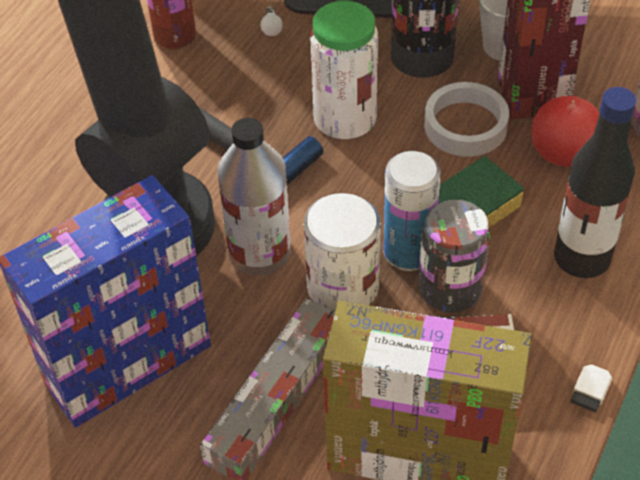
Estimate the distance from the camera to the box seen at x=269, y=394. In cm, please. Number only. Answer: 114.5
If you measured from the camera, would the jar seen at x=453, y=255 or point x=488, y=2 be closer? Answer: jar seen at x=453, y=255
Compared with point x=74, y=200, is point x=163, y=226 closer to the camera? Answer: yes
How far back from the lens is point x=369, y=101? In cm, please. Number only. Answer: 136.2
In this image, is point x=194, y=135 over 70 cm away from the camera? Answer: yes
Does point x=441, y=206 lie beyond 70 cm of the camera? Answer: yes
